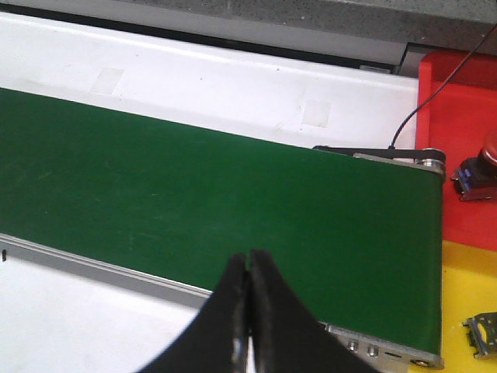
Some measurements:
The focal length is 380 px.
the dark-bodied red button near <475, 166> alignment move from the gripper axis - right by 213 mm; down by 48 mm
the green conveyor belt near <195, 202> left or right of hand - left
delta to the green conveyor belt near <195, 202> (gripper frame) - left by 48 mm; down by 63 mm; forward by 200 mm
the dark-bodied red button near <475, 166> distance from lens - 366 mm
